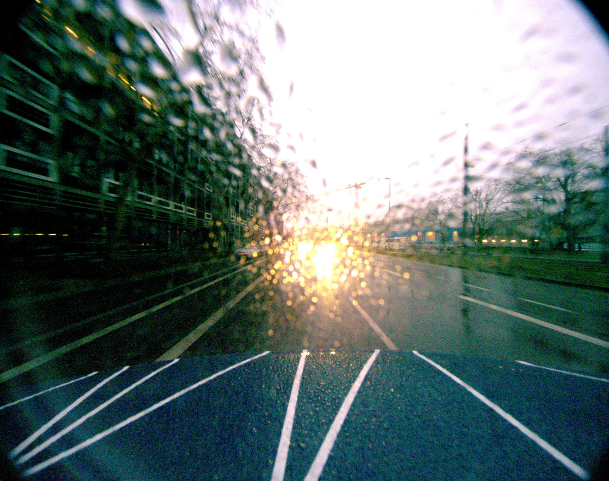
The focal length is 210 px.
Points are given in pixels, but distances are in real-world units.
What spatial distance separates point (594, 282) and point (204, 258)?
70.1ft

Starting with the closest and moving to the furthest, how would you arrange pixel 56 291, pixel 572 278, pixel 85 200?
pixel 56 291 → pixel 572 278 → pixel 85 200

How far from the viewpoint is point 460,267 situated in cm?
1321

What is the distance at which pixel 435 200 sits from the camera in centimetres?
5283

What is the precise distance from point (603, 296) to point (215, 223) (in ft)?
110

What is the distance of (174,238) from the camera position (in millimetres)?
23979

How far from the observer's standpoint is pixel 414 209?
20110 millimetres

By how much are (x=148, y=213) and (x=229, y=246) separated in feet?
44.9

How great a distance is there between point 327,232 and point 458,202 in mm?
35244

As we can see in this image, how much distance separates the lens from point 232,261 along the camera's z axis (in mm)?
17931

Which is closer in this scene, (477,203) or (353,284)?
(353,284)

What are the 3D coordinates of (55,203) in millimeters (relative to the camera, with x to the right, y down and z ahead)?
(-13276, -2104, 11353)

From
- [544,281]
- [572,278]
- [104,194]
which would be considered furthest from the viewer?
[104,194]

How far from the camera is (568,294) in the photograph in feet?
23.0

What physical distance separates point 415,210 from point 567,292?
14.0 m

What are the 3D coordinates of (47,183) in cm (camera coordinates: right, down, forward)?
(-1324, -306, 1098)

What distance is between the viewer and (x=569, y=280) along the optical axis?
30.4ft

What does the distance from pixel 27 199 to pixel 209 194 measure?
21.3 m

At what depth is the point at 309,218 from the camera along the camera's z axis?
42.6 metres

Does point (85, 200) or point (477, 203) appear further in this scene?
point (477, 203)

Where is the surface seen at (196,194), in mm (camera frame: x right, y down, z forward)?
(-13431, -5975, 26368)

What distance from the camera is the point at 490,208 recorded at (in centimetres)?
4494

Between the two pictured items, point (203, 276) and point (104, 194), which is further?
point (104, 194)
